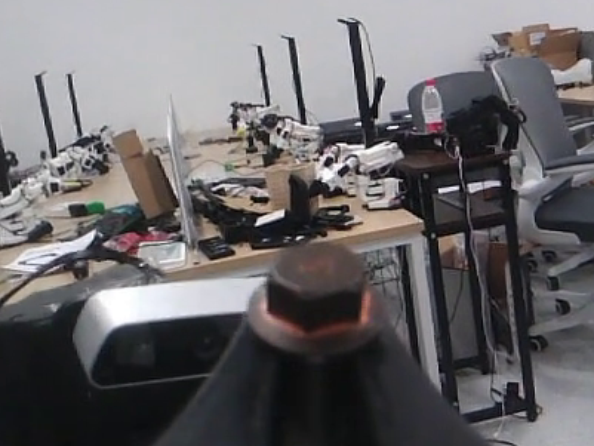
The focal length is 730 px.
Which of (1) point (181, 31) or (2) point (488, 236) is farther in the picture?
(1) point (181, 31)

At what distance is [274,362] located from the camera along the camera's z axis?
0.329 feet

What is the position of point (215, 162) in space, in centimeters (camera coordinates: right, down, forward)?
(-39.5, -29.4, 351.8)

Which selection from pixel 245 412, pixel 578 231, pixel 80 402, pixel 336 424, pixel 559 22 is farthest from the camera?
pixel 559 22

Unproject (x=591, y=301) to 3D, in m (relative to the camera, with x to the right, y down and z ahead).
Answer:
(1.158, 0.306, 2.879)

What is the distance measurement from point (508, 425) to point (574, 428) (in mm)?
187

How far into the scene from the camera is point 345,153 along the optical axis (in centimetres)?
229.1

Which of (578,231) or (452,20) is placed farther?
(452,20)

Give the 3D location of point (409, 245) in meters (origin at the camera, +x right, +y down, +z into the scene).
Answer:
(0.303, 0.059, 1.959)

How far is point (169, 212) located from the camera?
2.435m

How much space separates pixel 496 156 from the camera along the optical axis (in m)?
2.148

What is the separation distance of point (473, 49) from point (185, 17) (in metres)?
1.720

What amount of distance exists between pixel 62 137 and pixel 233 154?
104.0cm

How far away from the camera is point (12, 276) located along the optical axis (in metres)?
2.105

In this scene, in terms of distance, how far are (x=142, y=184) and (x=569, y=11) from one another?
3.136 meters

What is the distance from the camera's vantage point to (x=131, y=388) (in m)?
0.240

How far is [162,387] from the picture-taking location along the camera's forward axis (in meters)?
0.243

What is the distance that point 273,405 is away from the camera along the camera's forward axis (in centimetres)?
9.5

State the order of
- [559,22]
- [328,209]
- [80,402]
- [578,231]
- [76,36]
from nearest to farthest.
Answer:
[80,402] → [328,209] → [578,231] → [76,36] → [559,22]

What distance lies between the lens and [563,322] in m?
2.790

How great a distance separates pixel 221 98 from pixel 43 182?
127.5 centimetres

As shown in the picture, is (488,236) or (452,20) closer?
(488,236)

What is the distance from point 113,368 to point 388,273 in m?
3.289
